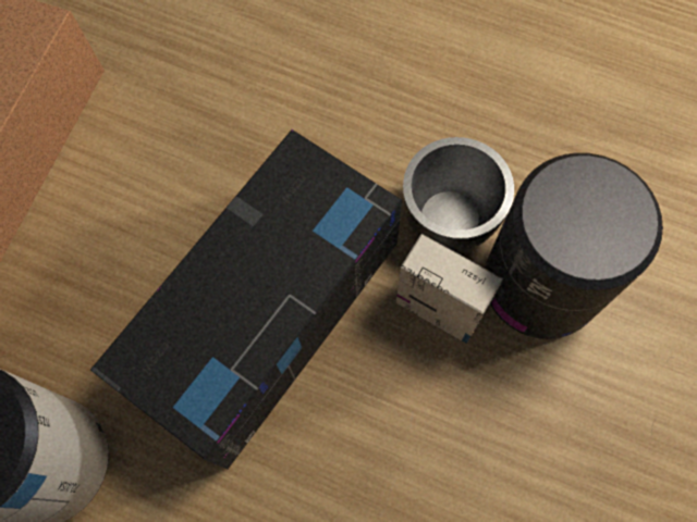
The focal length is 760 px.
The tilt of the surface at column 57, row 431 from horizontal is 90 deg.
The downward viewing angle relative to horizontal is 71 deg.
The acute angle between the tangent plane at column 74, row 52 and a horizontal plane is 90 deg.
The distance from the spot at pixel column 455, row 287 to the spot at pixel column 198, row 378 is 14.3 cm.
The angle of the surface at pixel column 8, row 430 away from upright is 90 deg.
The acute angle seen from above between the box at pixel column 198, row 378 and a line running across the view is 54 deg.
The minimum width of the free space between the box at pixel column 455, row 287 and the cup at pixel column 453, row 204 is 1.2 cm.
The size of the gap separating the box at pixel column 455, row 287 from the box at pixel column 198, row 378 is 2.0 cm.
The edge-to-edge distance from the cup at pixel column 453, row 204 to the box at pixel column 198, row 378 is 0.6 cm.
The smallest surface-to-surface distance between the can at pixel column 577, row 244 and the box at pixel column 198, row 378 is 5.7 cm.
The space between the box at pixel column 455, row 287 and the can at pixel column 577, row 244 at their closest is 0.5 cm.
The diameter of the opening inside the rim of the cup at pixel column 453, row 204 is 5.6 cm.
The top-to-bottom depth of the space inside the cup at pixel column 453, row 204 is 4.8 cm.
